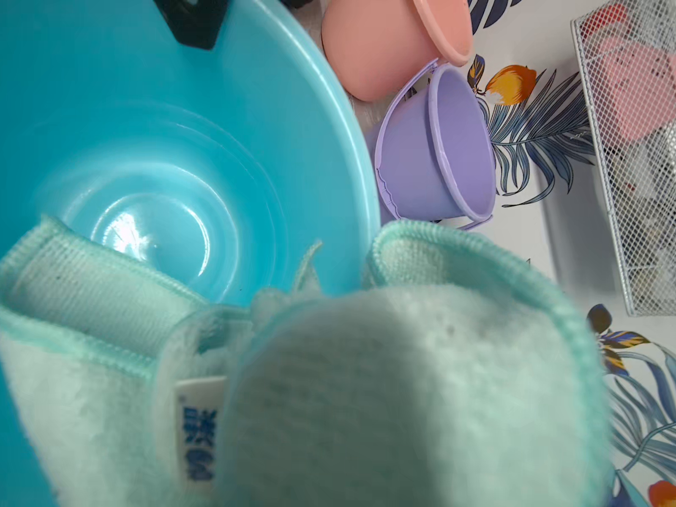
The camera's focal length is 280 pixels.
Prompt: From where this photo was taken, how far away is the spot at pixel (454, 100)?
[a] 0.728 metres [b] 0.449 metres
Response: b

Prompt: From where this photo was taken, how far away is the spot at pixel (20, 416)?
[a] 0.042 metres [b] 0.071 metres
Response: b

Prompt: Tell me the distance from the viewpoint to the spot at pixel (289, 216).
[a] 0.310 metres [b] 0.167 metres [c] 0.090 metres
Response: b

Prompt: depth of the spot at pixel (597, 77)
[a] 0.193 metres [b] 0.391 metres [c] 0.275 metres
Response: b

